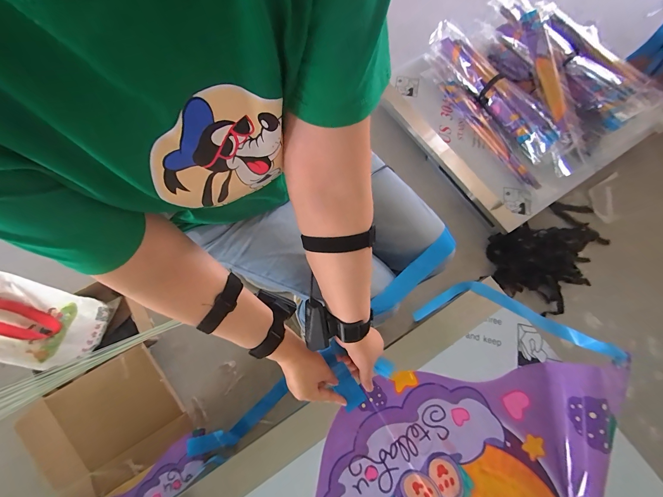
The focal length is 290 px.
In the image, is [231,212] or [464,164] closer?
[231,212]

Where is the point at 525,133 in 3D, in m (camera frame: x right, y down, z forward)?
(0.658, -0.391, 0.976)

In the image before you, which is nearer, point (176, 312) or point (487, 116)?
point (176, 312)

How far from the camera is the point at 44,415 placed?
80.5cm

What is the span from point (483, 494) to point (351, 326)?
0.34 meters

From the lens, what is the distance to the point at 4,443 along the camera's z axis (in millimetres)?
941

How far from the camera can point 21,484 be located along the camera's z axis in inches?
35.58

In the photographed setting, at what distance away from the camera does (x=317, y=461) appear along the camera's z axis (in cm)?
46.7

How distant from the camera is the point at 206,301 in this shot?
358 millimetres

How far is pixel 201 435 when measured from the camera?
75.1 centimetres

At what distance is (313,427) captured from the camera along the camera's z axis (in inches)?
22.34

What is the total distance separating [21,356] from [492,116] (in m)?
1.65

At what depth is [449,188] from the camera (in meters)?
1.08

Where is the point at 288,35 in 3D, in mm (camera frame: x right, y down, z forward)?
(-29, -144, 193)

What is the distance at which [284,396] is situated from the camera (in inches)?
33.92

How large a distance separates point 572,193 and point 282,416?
1261mm

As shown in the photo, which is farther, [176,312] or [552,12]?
[552,12]

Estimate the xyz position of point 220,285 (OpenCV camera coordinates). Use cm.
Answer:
(-14.7, 4.9, 37.9)

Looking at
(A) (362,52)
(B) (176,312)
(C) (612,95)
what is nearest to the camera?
(A) (362,52)

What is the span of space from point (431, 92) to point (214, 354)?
1236mm

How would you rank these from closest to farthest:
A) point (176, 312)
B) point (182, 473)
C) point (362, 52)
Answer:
1. point (362, 52)
2. point (176, 312)
3. point (182, 473)

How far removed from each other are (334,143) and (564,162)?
1.05 m

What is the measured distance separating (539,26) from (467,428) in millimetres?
1245
